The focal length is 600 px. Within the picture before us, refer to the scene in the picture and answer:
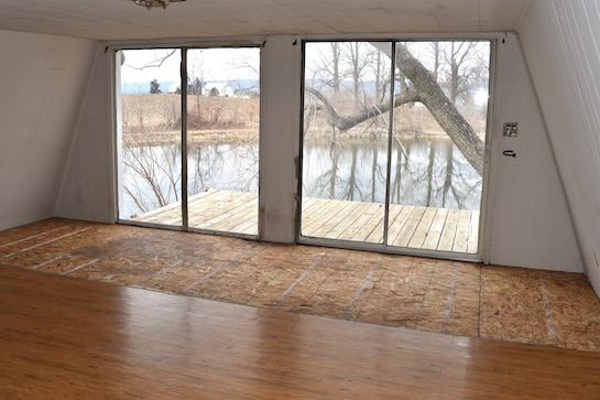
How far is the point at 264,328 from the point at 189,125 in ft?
11.2

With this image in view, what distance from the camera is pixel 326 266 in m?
5.85

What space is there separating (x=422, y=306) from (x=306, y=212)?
220 cm

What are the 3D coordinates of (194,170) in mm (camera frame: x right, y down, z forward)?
(-1254, -353, 7065)

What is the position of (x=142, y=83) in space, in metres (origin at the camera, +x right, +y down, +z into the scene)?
(-1.89, -1.40, 7.12)

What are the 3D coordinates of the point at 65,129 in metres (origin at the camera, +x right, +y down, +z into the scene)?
(-2.86, -0.86, 7.21)

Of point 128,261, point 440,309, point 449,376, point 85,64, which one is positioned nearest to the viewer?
point 449,376

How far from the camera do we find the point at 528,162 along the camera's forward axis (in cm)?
583

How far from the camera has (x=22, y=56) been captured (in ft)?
19.8

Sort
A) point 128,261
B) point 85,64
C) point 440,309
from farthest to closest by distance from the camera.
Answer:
1. point 85,64
2. point 128,261
3. point 440,309

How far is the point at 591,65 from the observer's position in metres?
2.74

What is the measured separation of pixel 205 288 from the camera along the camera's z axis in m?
5.12

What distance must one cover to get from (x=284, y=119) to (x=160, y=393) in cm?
380

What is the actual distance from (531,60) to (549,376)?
105 inches

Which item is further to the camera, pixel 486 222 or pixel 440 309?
pixel 486 222

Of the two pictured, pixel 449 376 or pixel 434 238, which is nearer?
pixel 449 376

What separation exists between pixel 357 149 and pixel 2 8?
3574mm

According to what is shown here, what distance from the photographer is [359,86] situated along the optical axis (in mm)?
6275

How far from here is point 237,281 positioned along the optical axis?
17.5ft

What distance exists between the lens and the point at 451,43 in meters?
5.95

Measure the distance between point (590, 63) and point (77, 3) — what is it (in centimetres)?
331

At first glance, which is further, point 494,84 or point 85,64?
point 85,64

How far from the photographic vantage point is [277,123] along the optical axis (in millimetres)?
6563
